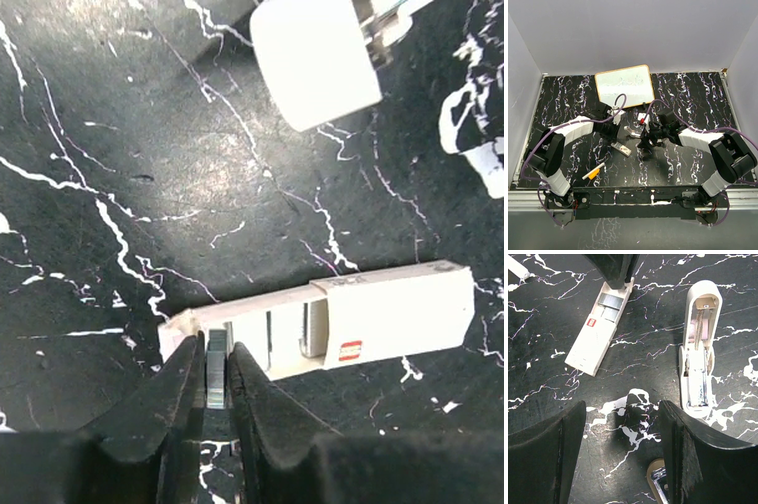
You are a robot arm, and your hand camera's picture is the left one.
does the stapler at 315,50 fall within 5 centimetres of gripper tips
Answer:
nope
